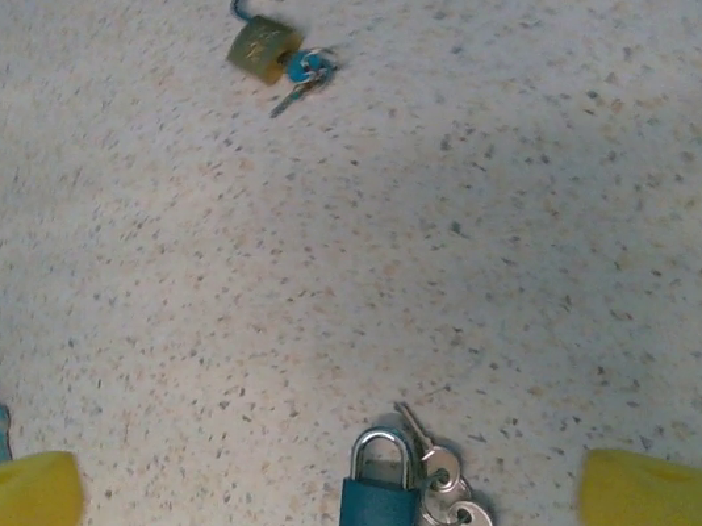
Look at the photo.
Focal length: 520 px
Query: Measured from the gripper's fingertips, which is closer: the small brass padlock at (263, 46) or the teal padlock at (381, 518)?
Result: The teal padlock.
Query: In reach or out of reach: with a 40 cm straight-line reach from the fingertips, is the blue key at (309, 69) within reach? Return a boolean.
Result: True
